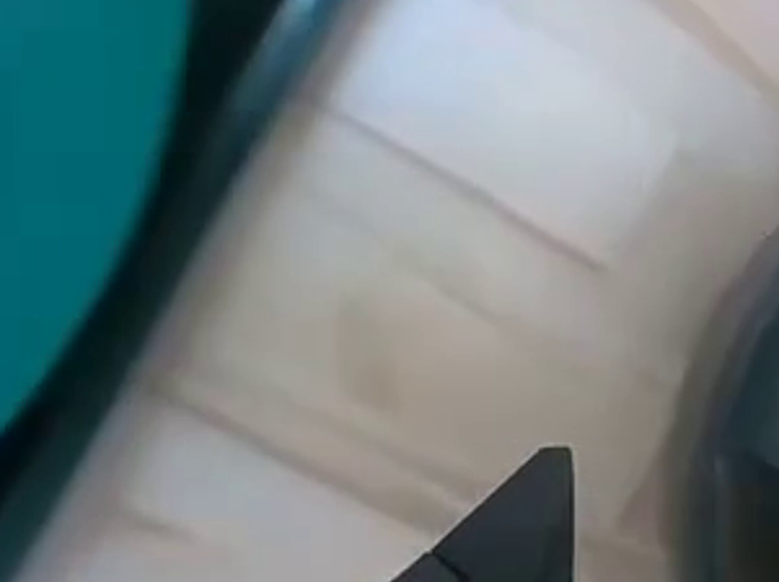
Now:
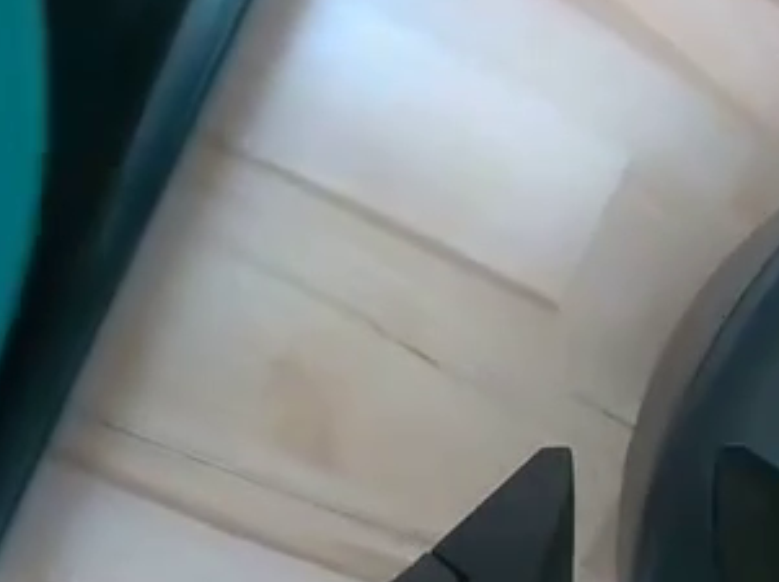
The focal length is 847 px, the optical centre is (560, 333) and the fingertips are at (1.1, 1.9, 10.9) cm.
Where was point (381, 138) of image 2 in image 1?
[456, 104]
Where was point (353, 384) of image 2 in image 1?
[415, 331]
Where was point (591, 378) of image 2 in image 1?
[634, 341]
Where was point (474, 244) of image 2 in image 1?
[531, 207]
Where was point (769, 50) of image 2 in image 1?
out of view
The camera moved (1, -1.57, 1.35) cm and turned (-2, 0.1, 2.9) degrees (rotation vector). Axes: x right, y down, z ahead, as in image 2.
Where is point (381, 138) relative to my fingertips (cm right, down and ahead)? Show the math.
Same point in image 1: (456, 104)
Lens distortion: small
Without the rotation = (456, 104) rotated by (2, -0.1, -2.9) degrees = (441, 78)
Shift in x = 441 - 381 = 60 px
Pixels from centre = 441 - 560 = -119 px
Depth = (focal length · move right - pixels from centre · move ahead) / shift = (847 · 1 - (-119) · 1.35) / 60 = (847 - (-160.65)) / 60 = 1007.65 / 60 = 16.8 cm
Right of the camera = (x - centre x) · depth / focal length = (381 - 560) · 16.8 / 847 = -3.6 cm
Down from the camera = (y - centre y) · depth / focal length = (138 - 333) · 16.8 / 847 = -3.9 cm
From the fingertips = (right, down, depth) - fingertips = (-3.6, -3.9, 16.8) - (1.1, 1.9, 10.9) = (-4.7, -5.8, 5.9) cm
Would the fingertips close on that exact spot? no
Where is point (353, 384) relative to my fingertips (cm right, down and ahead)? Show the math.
Same point in image 1: (415, 331)
Lens distortion: small
Without the rotation = (415, 331) rotated by (2, -0.1, -2.9) degrees = (413, 309)
Shift in y = 309 - 384 = -75 px
Pixels from centre = 309 - 333 = -24 px
Depth = (focal length · move down - pixels from centre · move ahead) / shift = (847 · (-1.57) - (-24) · 1.35) / (-75) = (-1329.79 - (-32.4)) / (-75) = -1297.39 / (-75) = 17.3 cm
Right of the camera = (x - centre x) · depth / focal length = (353 - 560) · 17.3 / 847 = -4.2 cm
Down from the camera = (y - centre y) · depth / focal length = (384 - 333) · 17.3 / 847 = 1.0 cm
From the fingertips = (right, down, depth) - fingertips = (-4.2, 1.0, 17.3) - (1.1, 1.9, 10.9) = (-5.3, -0.9, 6.4) cm
Would the fingertips close on that exact spot? no
